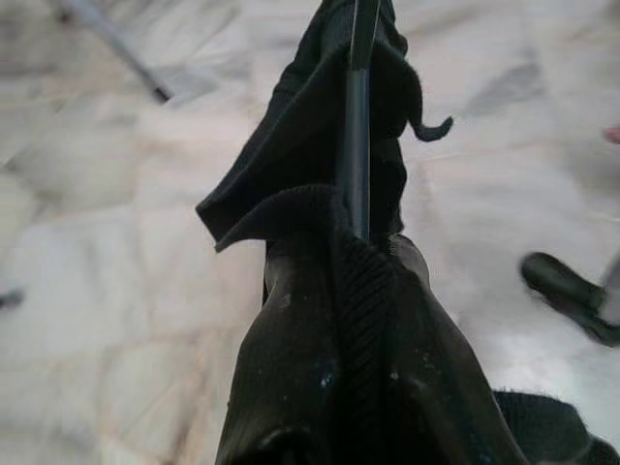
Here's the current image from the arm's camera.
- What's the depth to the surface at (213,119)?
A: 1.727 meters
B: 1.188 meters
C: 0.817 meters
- C
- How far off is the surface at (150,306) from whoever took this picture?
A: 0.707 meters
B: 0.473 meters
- A
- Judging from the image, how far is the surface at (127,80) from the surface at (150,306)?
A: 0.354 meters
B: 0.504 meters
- B
